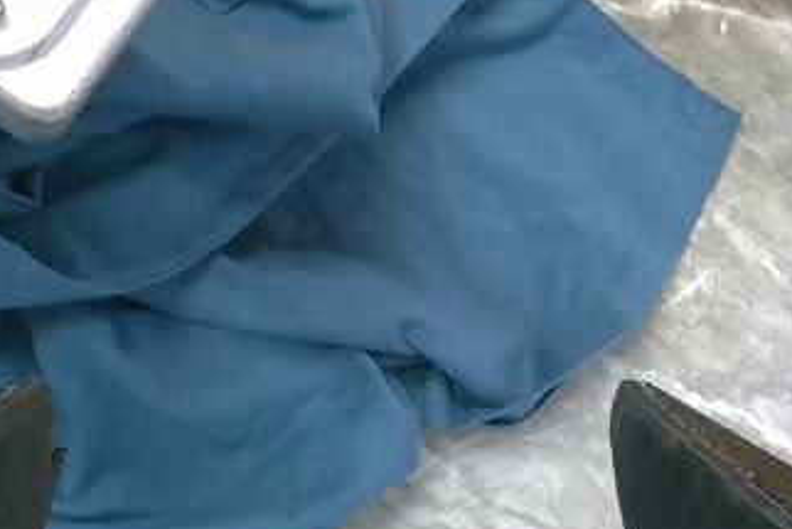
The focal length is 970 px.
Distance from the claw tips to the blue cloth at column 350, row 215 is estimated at 8.7 in.
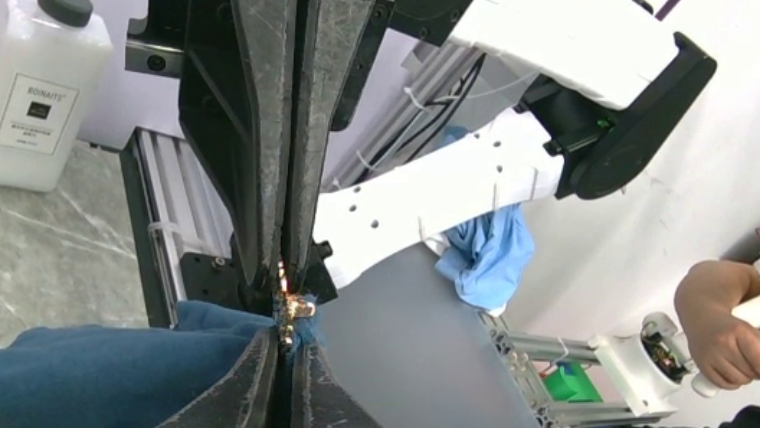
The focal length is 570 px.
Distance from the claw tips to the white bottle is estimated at 14.3 in.
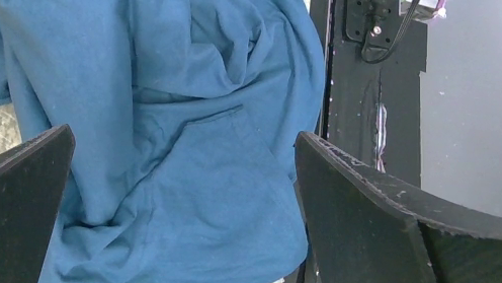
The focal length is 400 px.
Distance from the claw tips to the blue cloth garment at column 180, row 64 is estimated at 8.4 in.
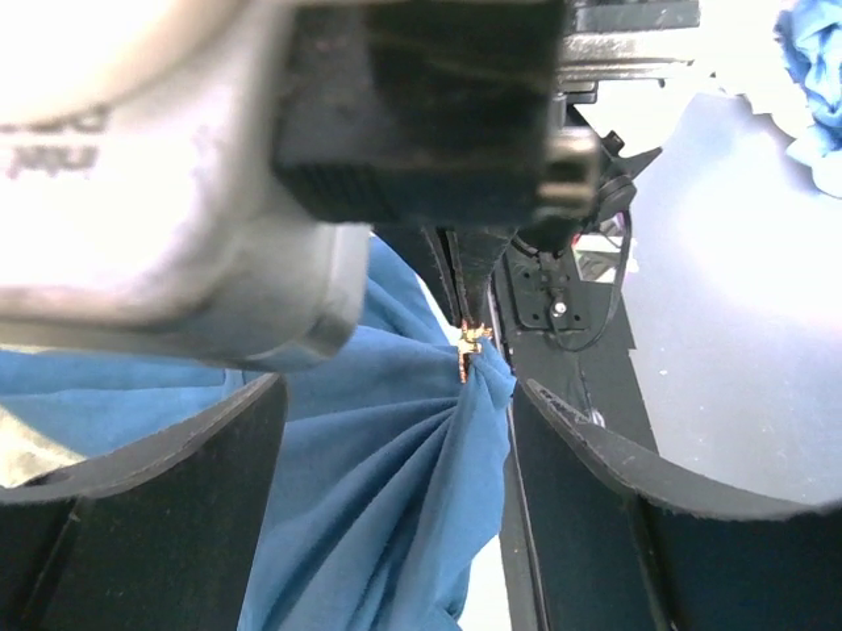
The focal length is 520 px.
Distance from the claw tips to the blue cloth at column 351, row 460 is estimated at 3.1 in.
